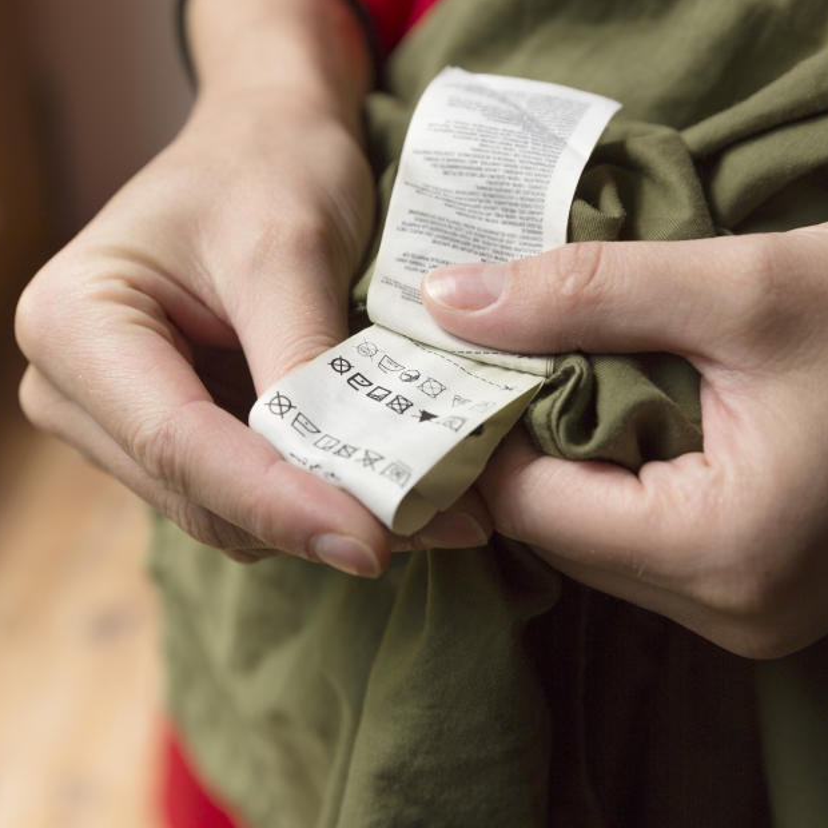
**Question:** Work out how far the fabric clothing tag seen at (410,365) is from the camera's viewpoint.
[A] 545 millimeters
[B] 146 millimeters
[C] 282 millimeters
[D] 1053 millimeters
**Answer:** C

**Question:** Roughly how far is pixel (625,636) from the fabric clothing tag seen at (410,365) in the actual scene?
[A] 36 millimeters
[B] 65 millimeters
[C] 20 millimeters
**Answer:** B

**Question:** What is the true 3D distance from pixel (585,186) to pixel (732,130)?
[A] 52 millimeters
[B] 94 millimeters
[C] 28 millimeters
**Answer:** C

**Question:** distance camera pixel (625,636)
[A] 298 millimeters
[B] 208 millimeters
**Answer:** A

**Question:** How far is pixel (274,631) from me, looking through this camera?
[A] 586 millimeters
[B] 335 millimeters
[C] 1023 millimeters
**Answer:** B

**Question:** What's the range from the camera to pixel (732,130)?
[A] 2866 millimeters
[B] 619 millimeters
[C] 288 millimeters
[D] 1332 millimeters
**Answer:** C

